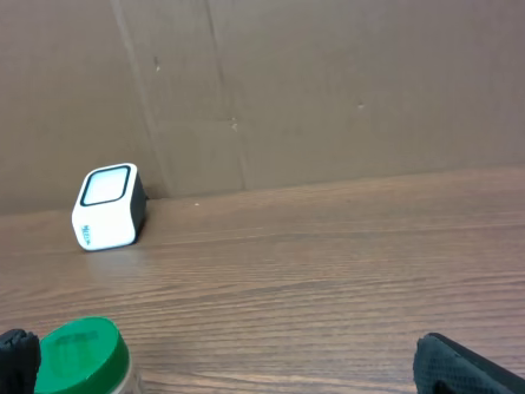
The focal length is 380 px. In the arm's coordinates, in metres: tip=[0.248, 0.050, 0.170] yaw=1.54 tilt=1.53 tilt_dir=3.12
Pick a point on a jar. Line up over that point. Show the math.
Jar: at (89, 385)
Going straight down, the gripper lands: below the image
Error right in the image ≈ -0.113 m
Error up in the image ≈ 0.091 m
Image right, in the arm's axes = (cos(yaw), sin(yaw)) = (cos(1.54), sin(1.54)) = (0.031, 1.000)
Image up, in the arm's axes = (-sin(yaw), cos(yaw)) = (-1.000, 0.031)
Move = error right × image right + error up × image up = -0.113 × (0.031, 1.000) + 0.091 × (-1.000, 0.031) = (-0.095, -0.110) m
Target = tip + move = (0.248, 0.050) + (-0.095, -0.110) = (0.153, -0.060) m
Length of the move = √((-0.095)² + (-0.110)²) = 0.145 m
Already lined up (within 0.02 m)? 0.145 ≥ 0.02, so no
